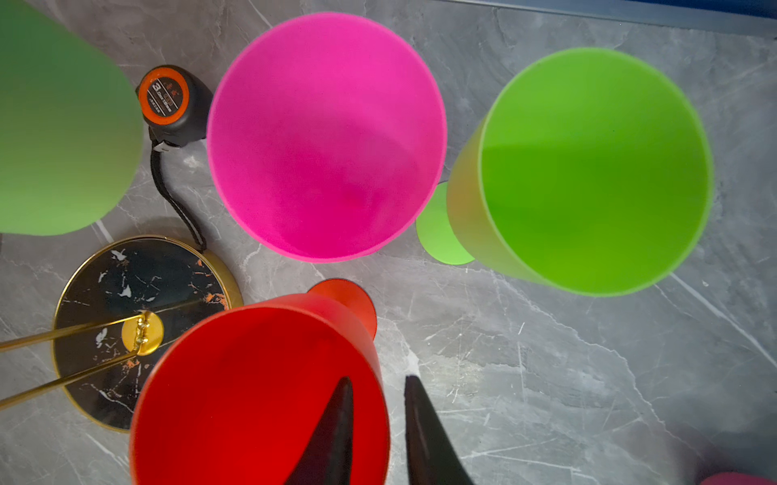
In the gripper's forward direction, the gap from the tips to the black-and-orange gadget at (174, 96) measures 188 millimetres.
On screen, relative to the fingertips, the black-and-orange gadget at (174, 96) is higher.
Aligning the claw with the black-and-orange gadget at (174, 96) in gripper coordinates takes 174 millimetres to the left and 84 millimetres up.
